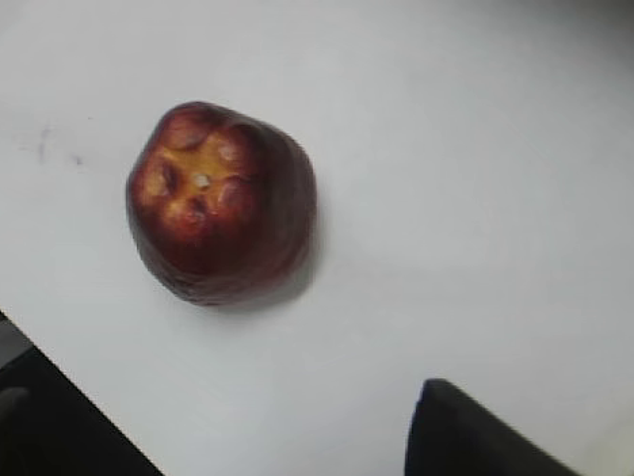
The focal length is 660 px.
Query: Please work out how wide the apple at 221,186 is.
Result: About 6.8 cm, judging by the image.
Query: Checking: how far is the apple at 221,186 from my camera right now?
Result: Approximately 20.3 cm.
